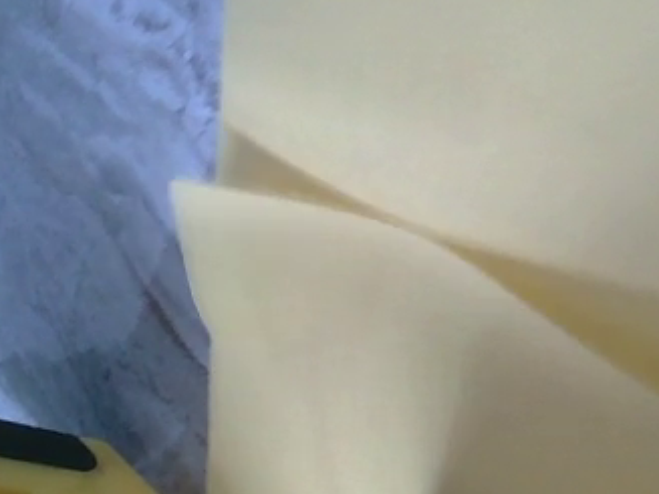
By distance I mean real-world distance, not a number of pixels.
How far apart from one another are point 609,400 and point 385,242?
0.030 meters

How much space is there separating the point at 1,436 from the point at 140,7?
0.065 metres

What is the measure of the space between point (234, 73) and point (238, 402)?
0.151 ft

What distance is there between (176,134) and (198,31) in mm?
15

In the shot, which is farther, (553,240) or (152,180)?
(152,180)

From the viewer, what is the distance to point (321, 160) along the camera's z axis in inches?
3.66

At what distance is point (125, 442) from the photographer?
5.66 inches

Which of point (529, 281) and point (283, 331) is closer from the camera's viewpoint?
point (529, 281)

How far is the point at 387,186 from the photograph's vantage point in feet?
0.284

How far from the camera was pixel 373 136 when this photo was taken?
0.283 feet

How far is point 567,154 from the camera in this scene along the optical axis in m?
0.070

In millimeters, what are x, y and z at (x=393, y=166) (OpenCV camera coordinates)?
(7, -9, 85)

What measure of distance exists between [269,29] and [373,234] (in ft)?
0.090

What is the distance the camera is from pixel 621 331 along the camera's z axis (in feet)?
0.229

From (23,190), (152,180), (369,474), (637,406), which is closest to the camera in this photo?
(637,406)

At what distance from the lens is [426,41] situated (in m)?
0.079

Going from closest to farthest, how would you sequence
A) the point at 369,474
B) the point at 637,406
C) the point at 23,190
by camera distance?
the point at 637,406 < the point at 369,474 < the point at 23,190

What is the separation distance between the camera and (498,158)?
2.98 inches

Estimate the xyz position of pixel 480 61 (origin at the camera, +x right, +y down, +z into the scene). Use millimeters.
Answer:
(15, -18, 75)

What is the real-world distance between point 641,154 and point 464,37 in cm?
2.1

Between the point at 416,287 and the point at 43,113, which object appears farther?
the point at 43,113

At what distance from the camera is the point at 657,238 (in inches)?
2.58

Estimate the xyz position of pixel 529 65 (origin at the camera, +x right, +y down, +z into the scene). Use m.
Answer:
(0.018, -0.017, 0.071)
